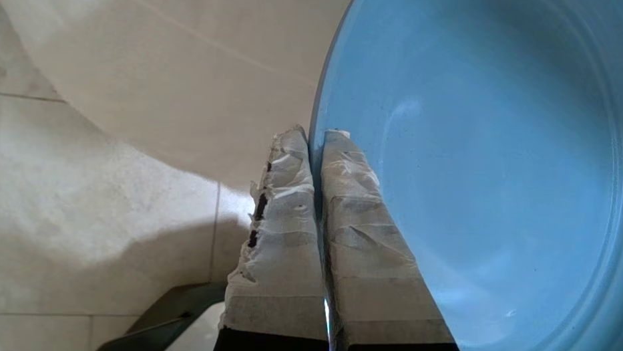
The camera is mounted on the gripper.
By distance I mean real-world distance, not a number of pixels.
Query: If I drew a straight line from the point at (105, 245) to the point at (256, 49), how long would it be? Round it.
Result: It's about 50 cm.
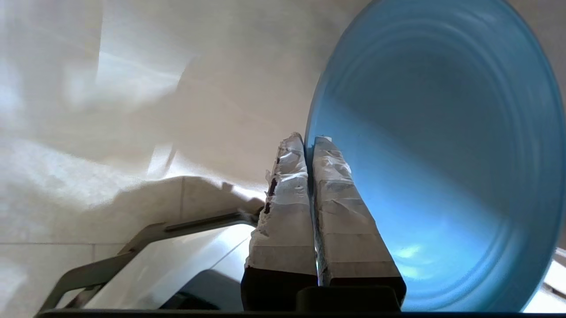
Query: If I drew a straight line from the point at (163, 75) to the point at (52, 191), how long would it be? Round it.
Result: It's about 34 cm.
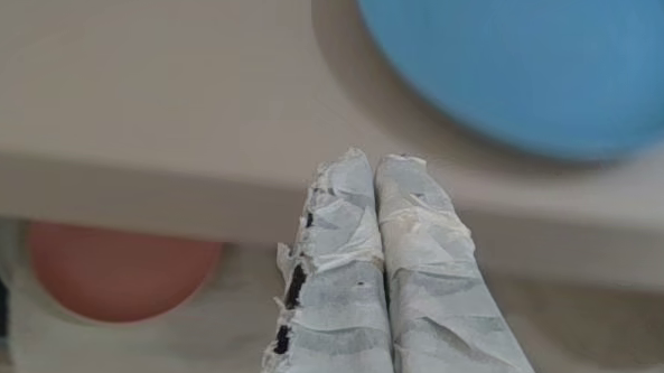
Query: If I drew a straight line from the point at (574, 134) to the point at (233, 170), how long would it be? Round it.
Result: It's about 17 cm.
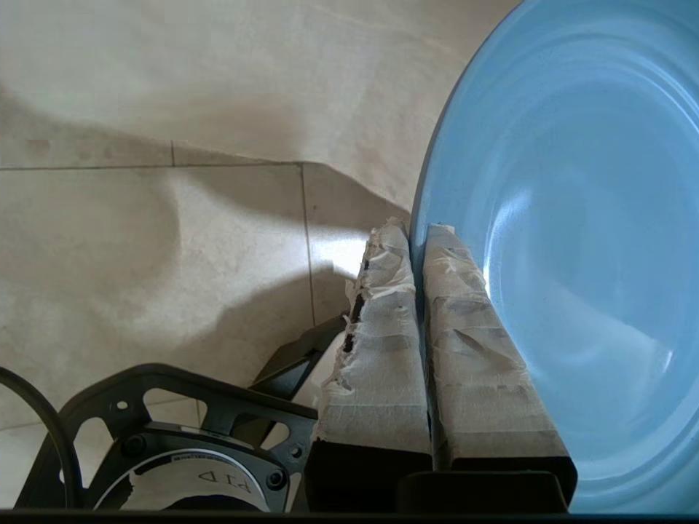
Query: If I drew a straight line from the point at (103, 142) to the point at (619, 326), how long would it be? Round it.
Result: It's about 68 cm.
